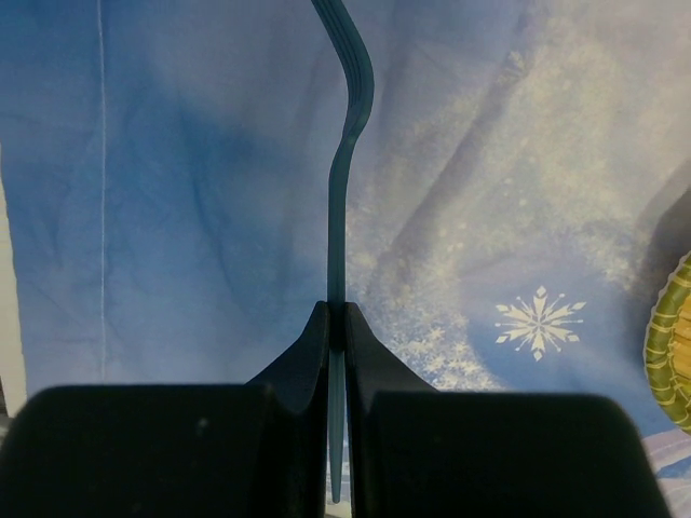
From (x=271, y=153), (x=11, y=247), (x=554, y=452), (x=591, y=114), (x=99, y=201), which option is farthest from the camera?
(x=11, y=247)

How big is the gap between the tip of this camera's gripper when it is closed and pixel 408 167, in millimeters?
66

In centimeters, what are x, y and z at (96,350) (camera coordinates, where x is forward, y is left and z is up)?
(25.3, 15.0, -5.3)

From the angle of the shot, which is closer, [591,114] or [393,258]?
[591,114]

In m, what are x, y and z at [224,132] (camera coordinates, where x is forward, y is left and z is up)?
(0.175, 0.051, 0.053)

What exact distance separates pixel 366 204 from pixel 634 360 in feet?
0.506

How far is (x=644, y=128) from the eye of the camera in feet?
0.501

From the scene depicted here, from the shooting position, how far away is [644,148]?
0.156m

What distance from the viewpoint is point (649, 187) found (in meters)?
0.164

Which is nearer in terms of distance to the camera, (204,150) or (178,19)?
(178,19)

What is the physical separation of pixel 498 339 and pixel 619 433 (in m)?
0.187

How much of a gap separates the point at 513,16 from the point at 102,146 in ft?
0.567

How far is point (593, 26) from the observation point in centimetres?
13.8

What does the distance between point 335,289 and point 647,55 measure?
0.131m

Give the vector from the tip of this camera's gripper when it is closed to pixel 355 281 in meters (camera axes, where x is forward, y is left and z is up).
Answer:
(0.053, -0.008, 0.009)

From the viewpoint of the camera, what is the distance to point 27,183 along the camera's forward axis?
20.1 cm

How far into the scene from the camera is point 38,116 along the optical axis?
0.600ft

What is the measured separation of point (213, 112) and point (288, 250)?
6.8cm

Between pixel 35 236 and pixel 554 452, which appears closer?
pixel 554 452

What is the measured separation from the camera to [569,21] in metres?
0.138

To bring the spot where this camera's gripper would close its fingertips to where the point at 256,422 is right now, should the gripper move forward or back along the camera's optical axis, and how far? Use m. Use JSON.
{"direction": "back", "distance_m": 0.116}

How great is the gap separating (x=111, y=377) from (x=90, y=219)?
11.2cm

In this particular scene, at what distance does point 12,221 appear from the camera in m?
0.214

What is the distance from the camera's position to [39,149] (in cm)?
19.1

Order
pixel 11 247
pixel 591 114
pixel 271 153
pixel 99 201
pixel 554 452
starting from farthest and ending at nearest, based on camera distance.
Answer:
pixel 11 247 → pixel 99 201 → pixel 271 153 → pixel 591 114 → pixel 554 452

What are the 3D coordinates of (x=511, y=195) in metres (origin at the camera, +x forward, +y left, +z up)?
(0.171, -0.067, 0.026)

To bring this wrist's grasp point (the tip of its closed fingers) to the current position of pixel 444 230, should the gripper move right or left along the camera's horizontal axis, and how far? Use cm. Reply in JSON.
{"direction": "right", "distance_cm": 4.5}
